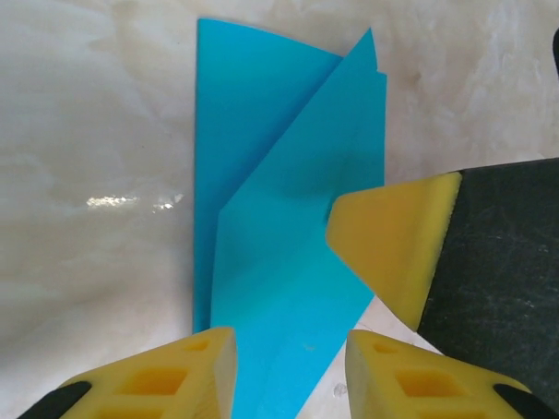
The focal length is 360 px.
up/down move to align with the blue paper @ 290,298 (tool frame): down: 0.022 meters
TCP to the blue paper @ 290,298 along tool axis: 0.046 meters
